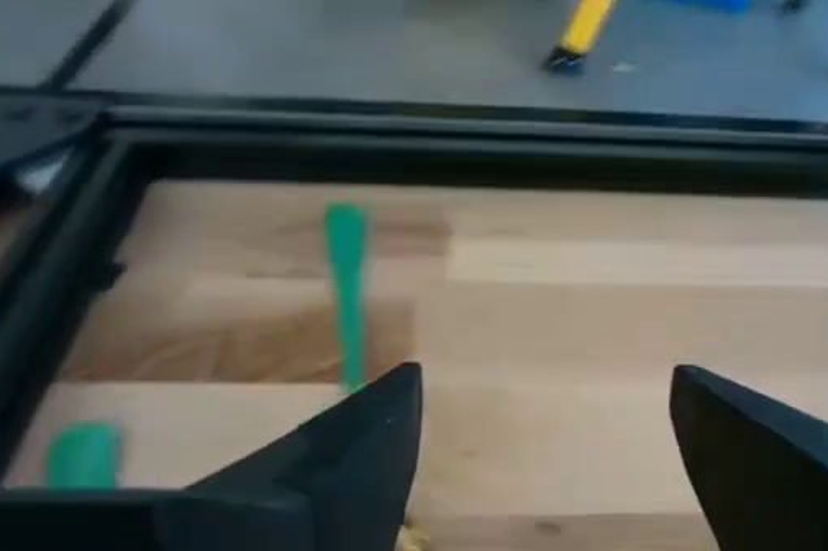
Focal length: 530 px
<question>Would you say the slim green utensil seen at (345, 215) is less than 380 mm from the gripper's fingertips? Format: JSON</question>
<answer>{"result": true}</answer>
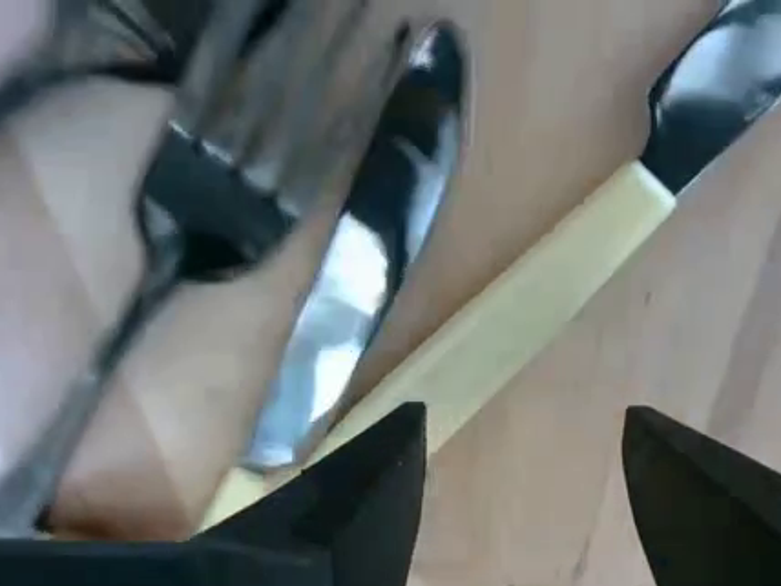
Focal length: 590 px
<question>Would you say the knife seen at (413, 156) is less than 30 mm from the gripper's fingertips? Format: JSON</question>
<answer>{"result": false}</answer>
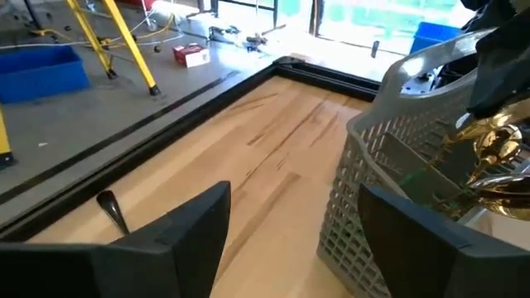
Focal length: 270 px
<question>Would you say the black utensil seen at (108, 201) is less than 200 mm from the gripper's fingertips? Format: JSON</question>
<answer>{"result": false}</answer>
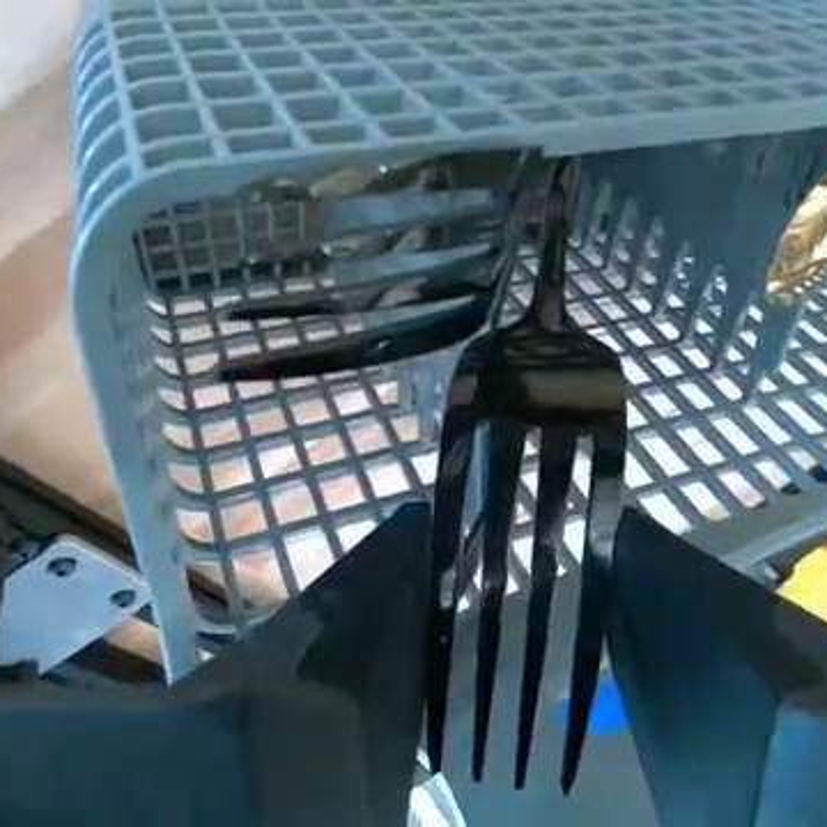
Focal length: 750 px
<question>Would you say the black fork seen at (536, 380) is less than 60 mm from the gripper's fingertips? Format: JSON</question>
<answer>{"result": true}</answer>
